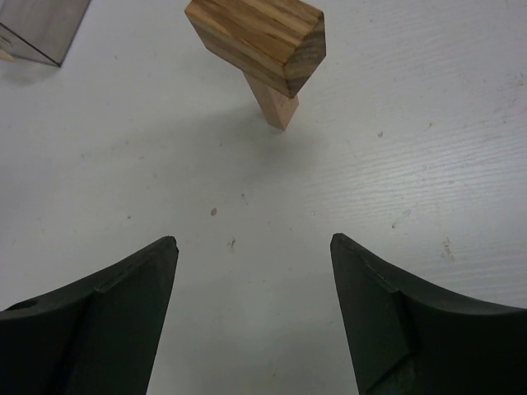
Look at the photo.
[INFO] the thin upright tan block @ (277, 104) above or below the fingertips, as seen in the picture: above
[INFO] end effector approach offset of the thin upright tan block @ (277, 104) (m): 0.096
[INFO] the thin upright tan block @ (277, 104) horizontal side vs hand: right
